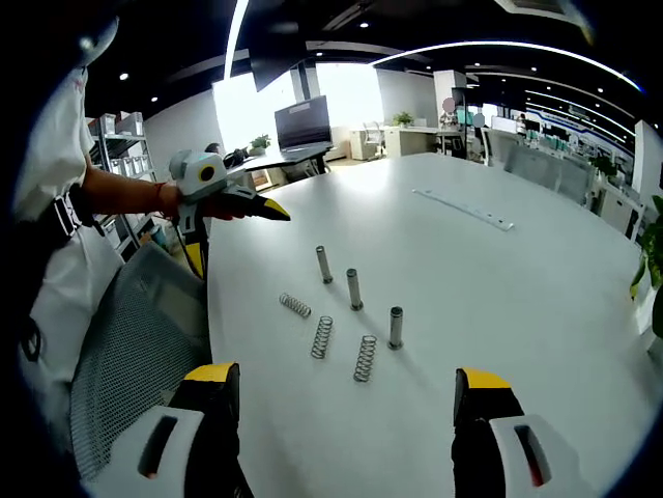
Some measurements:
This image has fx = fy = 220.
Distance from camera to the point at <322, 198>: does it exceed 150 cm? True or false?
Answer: false
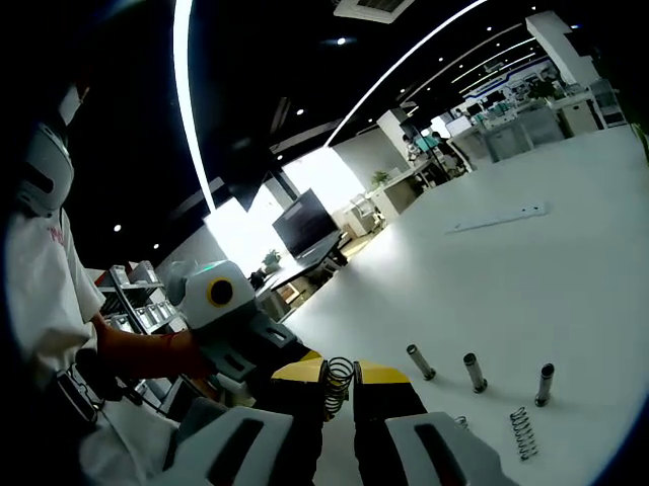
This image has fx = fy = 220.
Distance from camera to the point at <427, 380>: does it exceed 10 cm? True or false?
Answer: true
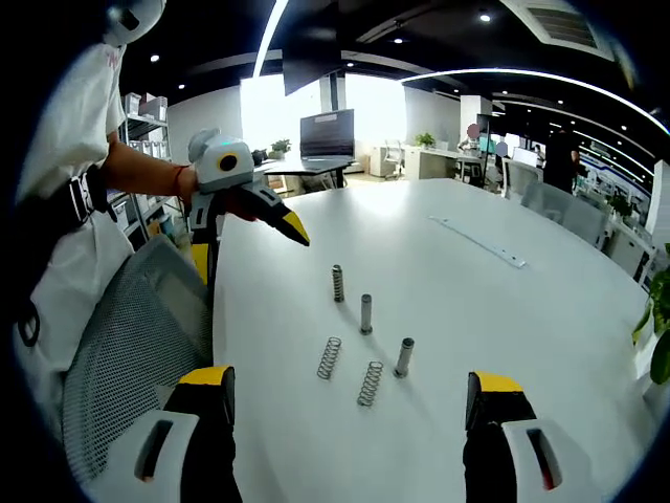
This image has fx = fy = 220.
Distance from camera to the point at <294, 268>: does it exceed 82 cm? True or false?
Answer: false
